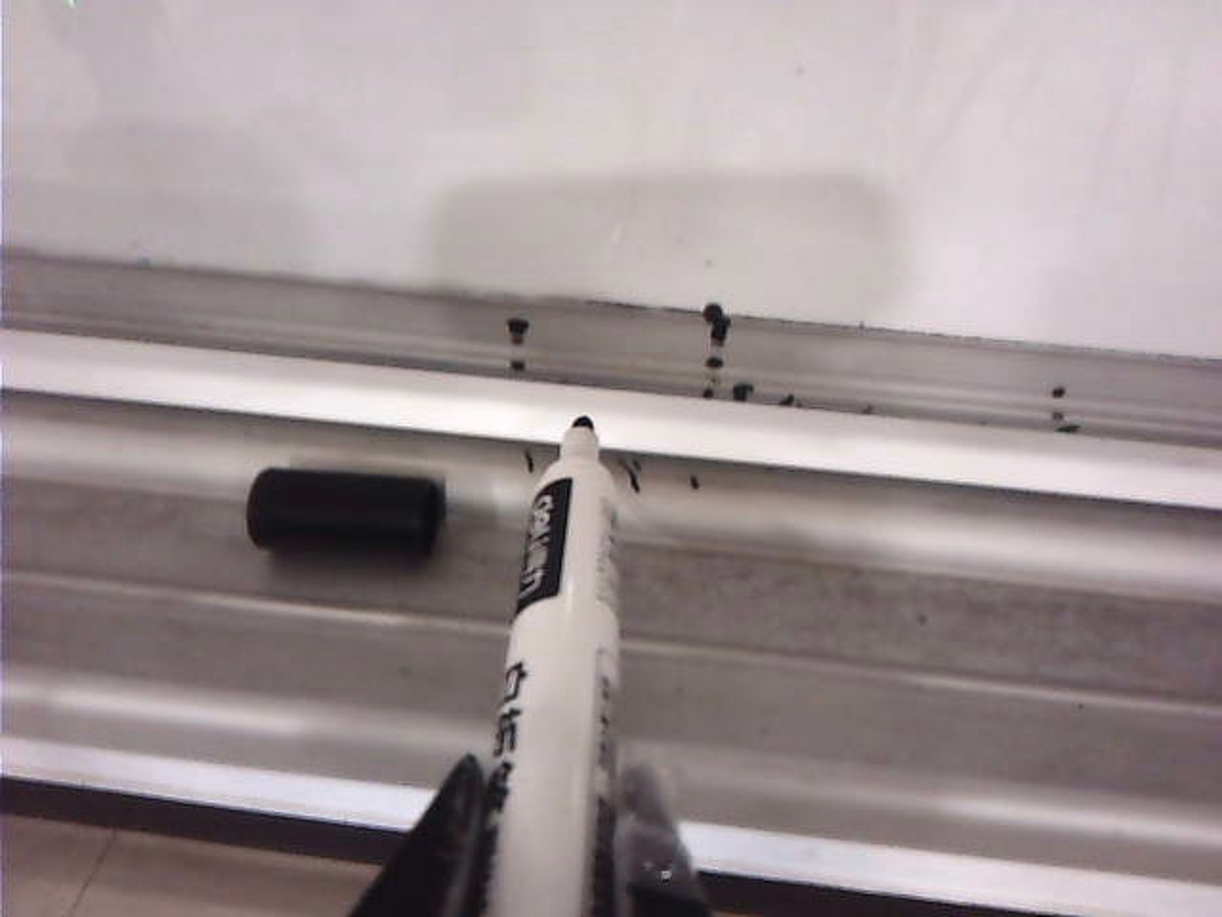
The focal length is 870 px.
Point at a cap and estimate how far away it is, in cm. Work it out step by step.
Position in the image: (346, 512)
Endpoints: (246, 507), (441, 517)
Size in the image = √((441 − 246)² + (517 − 507)²) = 195 px
Physical size ≈ 3.5 cm
Depth = focal length × physical size / size in the image = 870 × 3.5 / 195 = 15.6 cm
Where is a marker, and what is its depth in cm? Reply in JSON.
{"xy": [558, 650], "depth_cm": 10.9}
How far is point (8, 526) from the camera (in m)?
0.161
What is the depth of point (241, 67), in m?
0.136
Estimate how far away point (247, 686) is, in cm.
13.7
